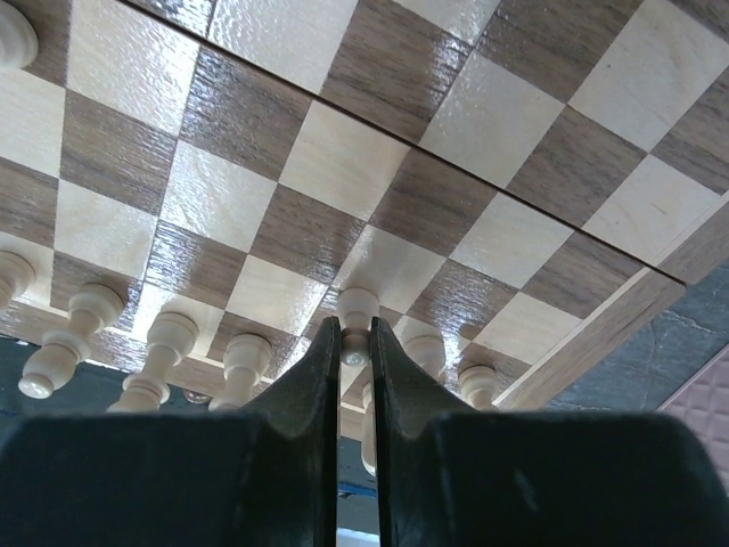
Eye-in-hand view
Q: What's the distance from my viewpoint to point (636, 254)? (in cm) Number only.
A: 14.9
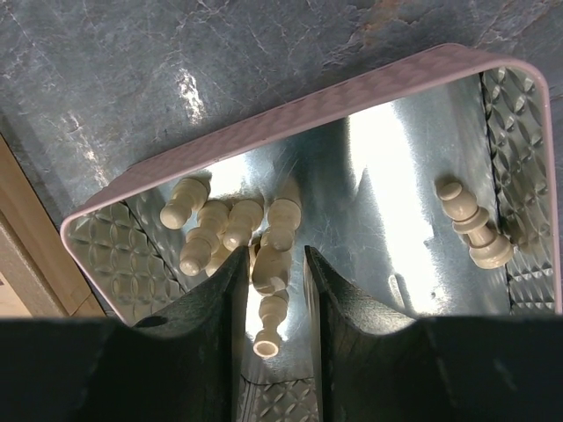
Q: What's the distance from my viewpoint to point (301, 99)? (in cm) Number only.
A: 14.2
